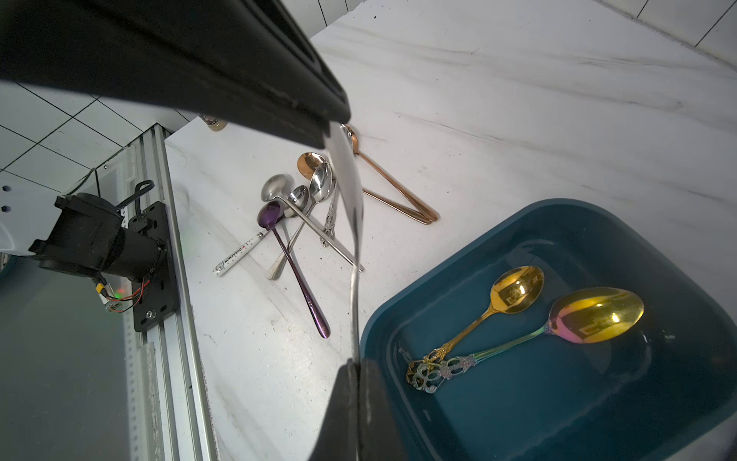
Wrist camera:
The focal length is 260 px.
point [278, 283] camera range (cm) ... 35
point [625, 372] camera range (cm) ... 22
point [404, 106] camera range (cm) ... 39
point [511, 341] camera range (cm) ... 25
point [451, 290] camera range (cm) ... 28
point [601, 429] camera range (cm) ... 20
